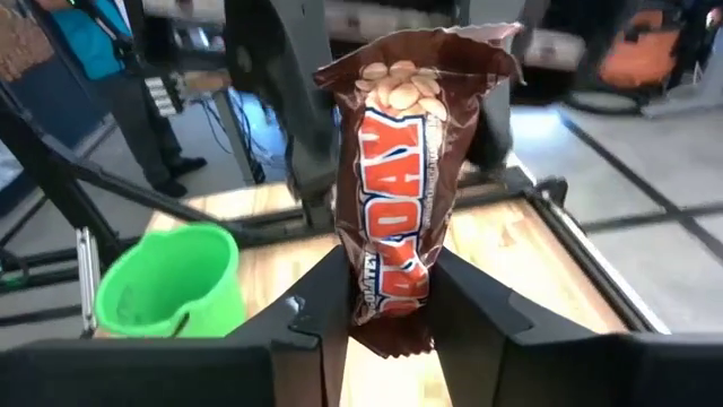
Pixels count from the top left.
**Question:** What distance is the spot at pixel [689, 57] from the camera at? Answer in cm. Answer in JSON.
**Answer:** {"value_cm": 255.1}

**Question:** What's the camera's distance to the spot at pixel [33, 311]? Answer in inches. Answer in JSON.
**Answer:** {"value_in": 68.8}

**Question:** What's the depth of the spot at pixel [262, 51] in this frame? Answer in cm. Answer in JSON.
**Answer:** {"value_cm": 12.6}

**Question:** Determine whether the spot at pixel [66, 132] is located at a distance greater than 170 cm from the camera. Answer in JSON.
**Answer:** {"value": true}

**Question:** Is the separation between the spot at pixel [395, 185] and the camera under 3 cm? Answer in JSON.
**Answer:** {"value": false}

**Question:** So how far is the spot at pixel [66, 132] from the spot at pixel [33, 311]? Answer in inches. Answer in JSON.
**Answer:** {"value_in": 75.1}

